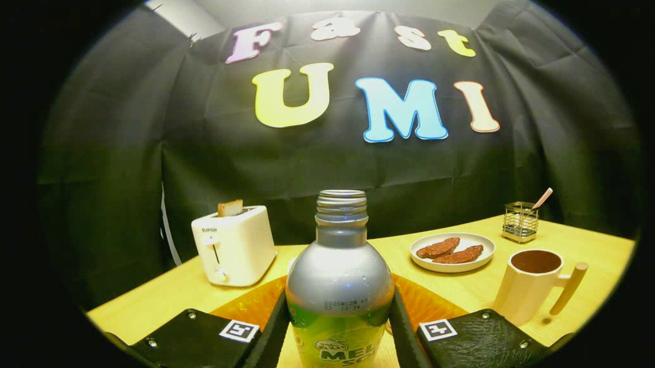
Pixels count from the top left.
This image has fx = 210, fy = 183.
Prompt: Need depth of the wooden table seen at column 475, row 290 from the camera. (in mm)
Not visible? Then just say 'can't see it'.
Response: About 203 mm

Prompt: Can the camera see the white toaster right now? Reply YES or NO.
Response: YES

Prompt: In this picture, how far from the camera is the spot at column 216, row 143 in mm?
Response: About 640 mm

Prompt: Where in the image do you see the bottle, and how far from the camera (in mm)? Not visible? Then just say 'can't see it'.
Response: column 339, row 293, 85 mm

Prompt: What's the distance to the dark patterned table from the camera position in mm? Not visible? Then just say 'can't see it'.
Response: can't see it

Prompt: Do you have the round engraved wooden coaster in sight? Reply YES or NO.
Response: NO

